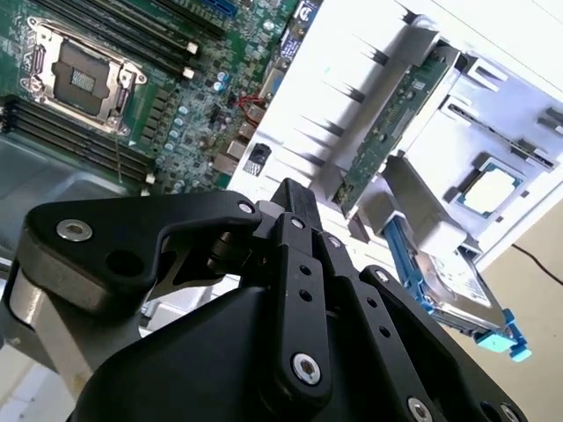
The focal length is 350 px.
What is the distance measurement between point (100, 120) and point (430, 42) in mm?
303

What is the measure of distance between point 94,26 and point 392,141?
269 mm

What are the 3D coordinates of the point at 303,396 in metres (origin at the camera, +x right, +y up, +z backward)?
(0.004, -0.030, -0.056)

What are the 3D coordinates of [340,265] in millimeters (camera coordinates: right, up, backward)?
(19, -18, -112)

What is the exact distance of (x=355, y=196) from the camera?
313 mm

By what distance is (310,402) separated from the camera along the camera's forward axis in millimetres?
57

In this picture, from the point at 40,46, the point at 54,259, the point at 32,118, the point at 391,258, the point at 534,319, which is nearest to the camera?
the point at 54,259

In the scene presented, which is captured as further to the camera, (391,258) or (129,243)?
(391,258)

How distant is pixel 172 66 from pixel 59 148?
0.493 feet

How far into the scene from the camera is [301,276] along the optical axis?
8.7cm

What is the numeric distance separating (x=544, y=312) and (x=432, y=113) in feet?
6.186

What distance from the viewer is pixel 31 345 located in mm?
73

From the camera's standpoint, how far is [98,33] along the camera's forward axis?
29.4 cm

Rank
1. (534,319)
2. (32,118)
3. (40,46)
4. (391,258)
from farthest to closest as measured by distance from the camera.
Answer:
1. (534,319)
2. (391,258)
3. (32,118)
4. (40,46)

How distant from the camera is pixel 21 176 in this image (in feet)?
1.035

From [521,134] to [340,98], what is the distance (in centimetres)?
19.2

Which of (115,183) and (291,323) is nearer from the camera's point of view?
(291,323)

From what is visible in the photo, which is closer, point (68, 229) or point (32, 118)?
point (68, 229)

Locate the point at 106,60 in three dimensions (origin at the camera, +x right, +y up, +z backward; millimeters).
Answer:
(-153, 133, -304)

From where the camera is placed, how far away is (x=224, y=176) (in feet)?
1.192

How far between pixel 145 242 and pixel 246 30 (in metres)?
0.271

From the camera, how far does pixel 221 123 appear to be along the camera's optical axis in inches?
13.17

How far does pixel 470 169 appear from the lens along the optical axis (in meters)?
0.376
